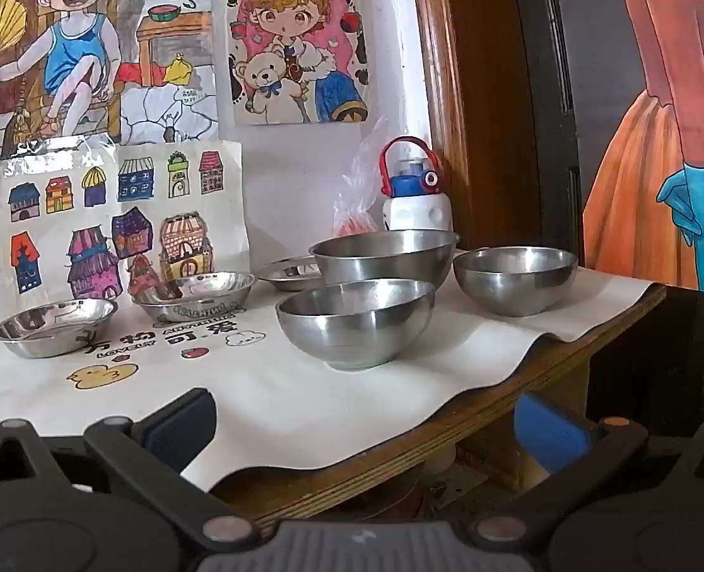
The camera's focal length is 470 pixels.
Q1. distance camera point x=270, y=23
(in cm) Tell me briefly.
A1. Point x=270, y=23 appears at a camera distance of 67.4 cm.

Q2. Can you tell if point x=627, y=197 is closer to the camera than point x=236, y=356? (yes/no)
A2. no

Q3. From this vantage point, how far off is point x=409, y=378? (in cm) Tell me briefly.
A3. From where the picture was taken, point x=409, y=378 is about 32.8 cm away.

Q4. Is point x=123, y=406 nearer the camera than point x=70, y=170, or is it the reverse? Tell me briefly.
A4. Of point x=123, y=406 and point x=70, y=170, the camera is closer to point x=123, y=406.

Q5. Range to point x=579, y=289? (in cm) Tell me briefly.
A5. Point x=579, y=289 appears at a camera distance of 48.0 cm.

